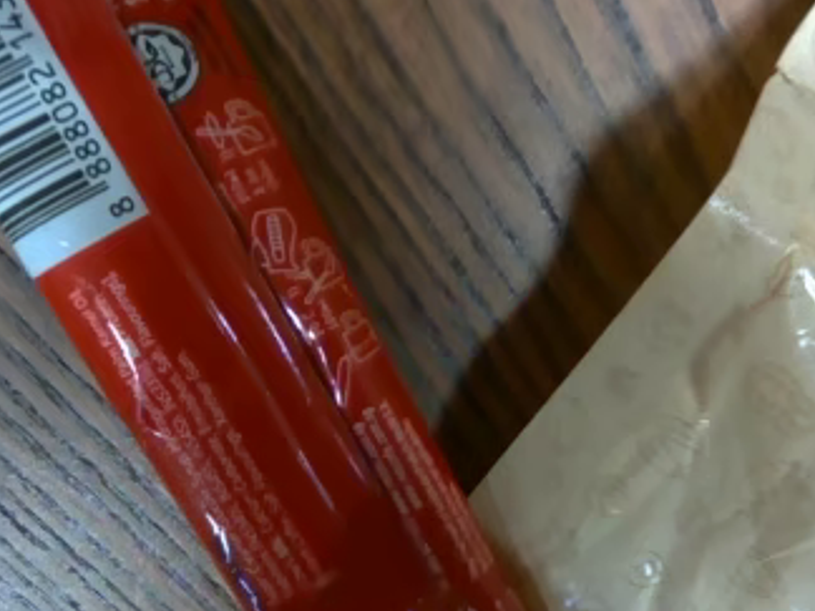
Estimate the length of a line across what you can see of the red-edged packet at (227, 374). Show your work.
Real span: about 1.9 cm
Opposite edges: (136, 436), (292, 331)
Span in pixels = sqrt((292 - 136)^2 + (436 - 331)^2) = 188 px
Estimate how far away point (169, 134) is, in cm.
7.7
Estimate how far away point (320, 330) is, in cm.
8.3
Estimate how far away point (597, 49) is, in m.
0.092
